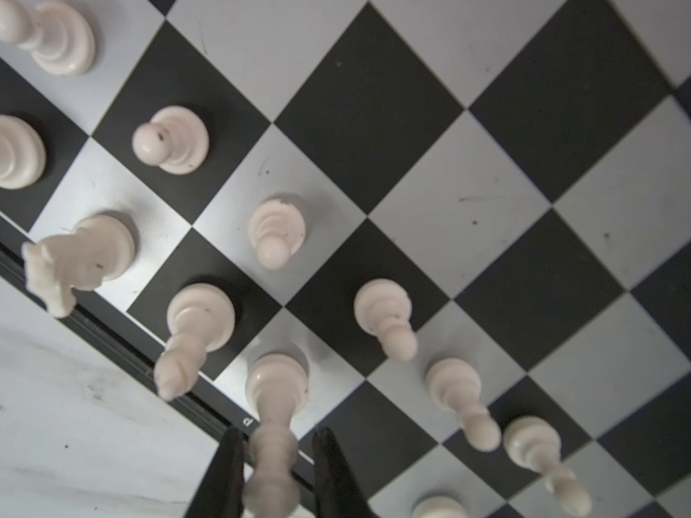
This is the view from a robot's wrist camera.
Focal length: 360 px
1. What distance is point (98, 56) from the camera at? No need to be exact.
8 cm
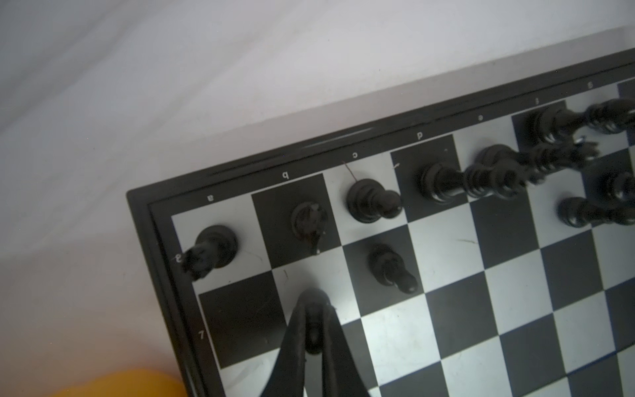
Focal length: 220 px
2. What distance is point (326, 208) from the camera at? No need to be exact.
11 cm
